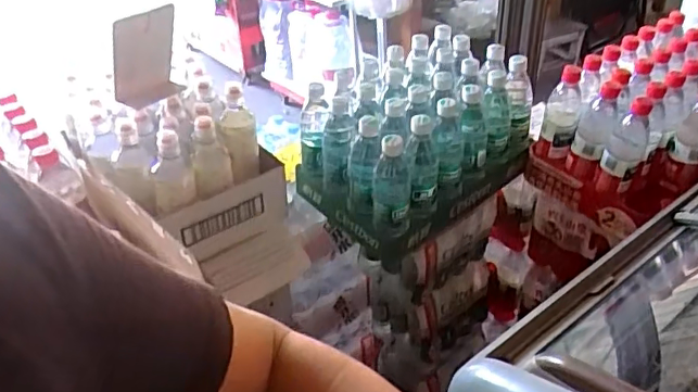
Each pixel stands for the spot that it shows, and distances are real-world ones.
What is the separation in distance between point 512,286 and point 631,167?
481 millimetres

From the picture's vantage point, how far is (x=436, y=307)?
1386 mm

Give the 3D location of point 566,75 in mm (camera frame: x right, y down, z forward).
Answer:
(399, -221, 1090)

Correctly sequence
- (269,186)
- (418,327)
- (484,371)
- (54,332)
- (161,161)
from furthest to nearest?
(418,327)
(269,186)
(161,161)
(484,371)
(54,332)

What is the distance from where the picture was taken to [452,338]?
1434mm

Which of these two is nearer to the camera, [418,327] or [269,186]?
[269,186]

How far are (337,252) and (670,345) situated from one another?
776 mm

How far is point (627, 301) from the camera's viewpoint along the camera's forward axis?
2.999ft

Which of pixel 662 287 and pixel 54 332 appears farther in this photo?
pixel 662 287

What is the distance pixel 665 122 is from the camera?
3.441 feet

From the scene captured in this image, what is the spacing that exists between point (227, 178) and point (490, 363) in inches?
21.04

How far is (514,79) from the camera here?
1144 mm

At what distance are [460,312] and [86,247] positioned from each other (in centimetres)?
123.9

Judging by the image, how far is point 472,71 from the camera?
3.740 feet

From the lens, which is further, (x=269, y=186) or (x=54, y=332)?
(x=269, y=186)

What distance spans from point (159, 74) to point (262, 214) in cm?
32.6

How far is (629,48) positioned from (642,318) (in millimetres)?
561

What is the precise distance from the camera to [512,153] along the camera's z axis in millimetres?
1194

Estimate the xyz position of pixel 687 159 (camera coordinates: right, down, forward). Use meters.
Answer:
(0.628, -0.069, 1.084)

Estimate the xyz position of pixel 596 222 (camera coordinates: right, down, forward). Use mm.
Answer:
(474, 50, 1128)

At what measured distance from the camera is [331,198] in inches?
44.74

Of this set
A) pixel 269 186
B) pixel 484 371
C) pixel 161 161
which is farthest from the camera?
pixel 269 186

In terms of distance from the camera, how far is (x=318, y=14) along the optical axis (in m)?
2.78
